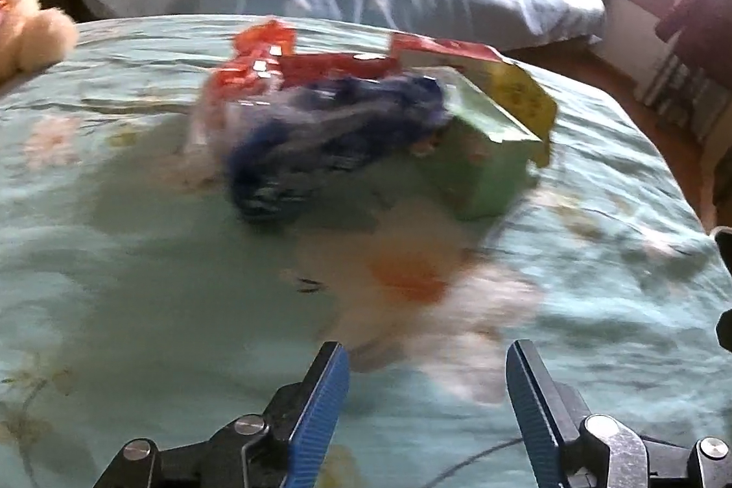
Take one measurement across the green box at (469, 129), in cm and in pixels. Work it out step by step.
Real span ≈ 5.5 cm
Edge pixels: (429, 180), (493, 101)
Span in pixels = √((493 - 429)² + (180 - 101)²) = 102 px
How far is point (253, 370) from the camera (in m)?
0.127
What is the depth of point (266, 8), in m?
0.384
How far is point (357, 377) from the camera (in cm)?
13.7
